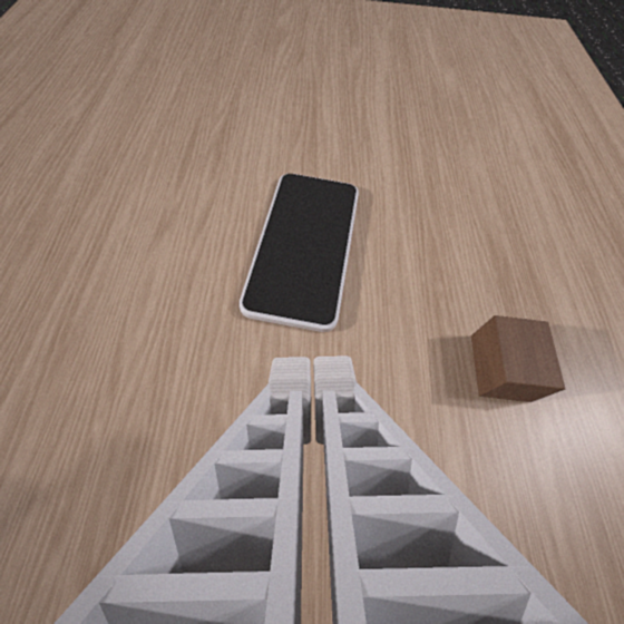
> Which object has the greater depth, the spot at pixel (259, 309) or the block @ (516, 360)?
The spot at pixel (259, 309).
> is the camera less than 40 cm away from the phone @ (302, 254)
Yes.
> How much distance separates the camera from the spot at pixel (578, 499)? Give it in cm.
20.0 cm.
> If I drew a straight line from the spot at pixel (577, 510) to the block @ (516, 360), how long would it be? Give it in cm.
9.2 cm.
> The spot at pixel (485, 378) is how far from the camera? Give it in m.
0.219 m.
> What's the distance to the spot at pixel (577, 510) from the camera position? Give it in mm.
197 mm.
